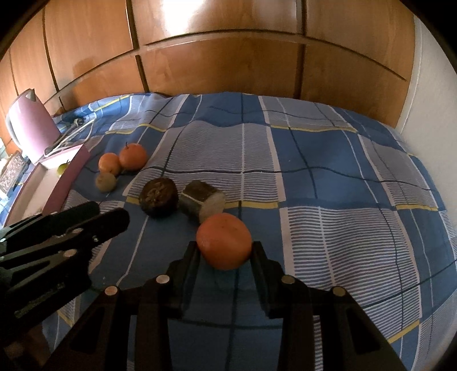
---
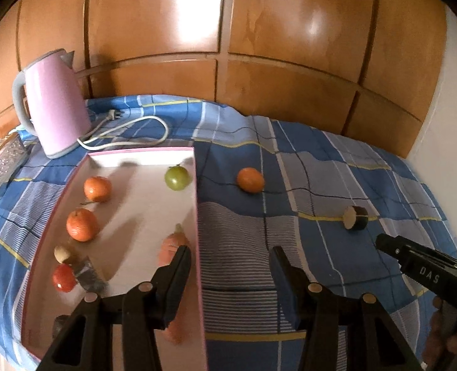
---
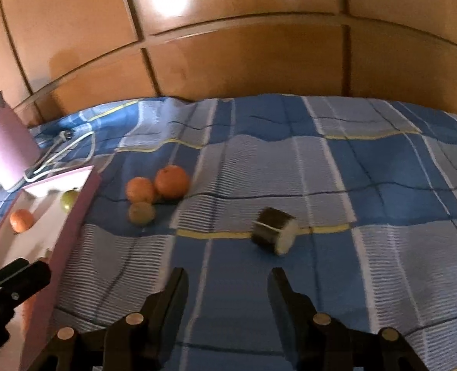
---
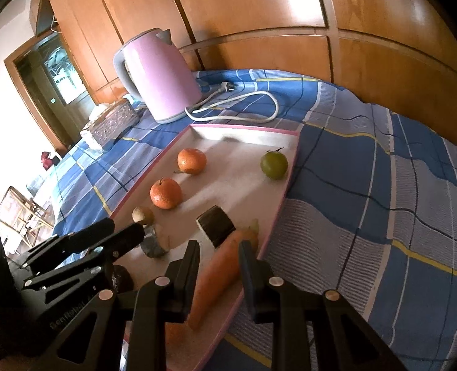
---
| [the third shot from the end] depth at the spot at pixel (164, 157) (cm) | 28.8 |
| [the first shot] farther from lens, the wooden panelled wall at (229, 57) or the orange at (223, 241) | wooden panelled wall |
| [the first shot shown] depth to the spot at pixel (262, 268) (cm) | 8.5 |
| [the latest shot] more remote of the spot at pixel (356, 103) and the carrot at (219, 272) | spot at pixel (356, 103) |
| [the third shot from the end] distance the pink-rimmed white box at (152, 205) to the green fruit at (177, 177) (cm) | 4.8 |
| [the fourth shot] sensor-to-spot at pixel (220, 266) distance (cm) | 14.7 |
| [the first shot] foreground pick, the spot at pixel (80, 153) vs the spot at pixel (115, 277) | spot at pixel (115, 277) |
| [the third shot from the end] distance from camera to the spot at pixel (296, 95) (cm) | 45.0 |
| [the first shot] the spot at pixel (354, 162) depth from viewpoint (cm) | 19.9 |
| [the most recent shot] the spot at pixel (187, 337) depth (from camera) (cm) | 12.4 |
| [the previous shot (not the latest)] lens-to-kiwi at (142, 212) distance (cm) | 23.7 |
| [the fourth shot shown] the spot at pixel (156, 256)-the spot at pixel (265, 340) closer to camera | spot at pixel (265, 340) |
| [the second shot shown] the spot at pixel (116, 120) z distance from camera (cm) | 42.9 |
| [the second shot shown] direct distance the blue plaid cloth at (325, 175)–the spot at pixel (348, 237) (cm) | 13.3 |
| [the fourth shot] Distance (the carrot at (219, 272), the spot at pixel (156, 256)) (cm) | 7.9 |
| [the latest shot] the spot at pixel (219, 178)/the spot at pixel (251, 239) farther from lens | spot at pixel (219, 178) |
